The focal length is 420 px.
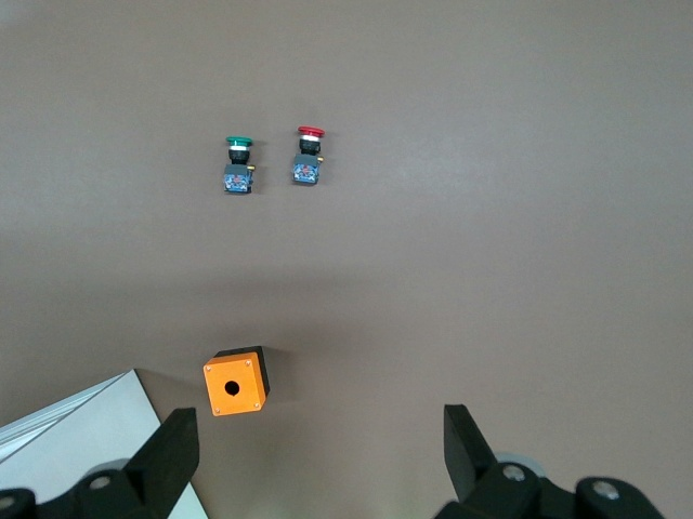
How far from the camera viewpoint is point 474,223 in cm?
62.3

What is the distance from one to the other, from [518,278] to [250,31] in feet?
1.754

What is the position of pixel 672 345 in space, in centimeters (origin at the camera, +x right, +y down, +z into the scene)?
(49.5, 12.9, 63.4)

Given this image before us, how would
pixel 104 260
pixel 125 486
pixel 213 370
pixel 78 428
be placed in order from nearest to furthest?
pixel 125 486 → pixel 78 428 → pixel 213 370 → pixel 104 260

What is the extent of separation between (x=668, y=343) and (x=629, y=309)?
0.081 metres

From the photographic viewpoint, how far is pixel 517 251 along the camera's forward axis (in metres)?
0.626

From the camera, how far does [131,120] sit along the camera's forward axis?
62.0 cm

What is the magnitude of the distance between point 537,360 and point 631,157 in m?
0.330

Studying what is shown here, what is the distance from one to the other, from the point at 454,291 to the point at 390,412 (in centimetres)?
21.8

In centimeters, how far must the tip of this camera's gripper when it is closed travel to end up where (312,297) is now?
48.4

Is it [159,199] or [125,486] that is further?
[159,199]

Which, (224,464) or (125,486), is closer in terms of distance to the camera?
(125,486)

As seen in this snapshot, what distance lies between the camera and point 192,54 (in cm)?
60.6

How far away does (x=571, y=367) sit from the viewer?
645mm

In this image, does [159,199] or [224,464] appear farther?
[224,464]

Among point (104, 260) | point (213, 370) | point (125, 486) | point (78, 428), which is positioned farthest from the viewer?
point (104, 260)

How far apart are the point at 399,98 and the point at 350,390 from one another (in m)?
0.450

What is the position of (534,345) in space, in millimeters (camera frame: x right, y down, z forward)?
(285, 130, 642)

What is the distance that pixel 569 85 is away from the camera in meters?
0.594

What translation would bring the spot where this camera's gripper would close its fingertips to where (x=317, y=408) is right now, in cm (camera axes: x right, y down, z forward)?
(-3.9, 17.5, 50.4)

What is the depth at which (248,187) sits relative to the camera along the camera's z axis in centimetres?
62.5

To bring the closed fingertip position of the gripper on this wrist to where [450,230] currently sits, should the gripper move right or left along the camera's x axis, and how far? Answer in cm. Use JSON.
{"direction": "right", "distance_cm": 16.3}

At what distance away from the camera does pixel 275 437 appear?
26.62 inches

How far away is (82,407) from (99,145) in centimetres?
37.6

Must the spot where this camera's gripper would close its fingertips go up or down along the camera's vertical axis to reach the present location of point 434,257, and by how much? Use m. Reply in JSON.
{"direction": "up", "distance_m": 0.065}

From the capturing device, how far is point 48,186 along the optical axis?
636mm

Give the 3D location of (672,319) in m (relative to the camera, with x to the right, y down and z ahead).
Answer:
(0.491, 0.089, 0.629)
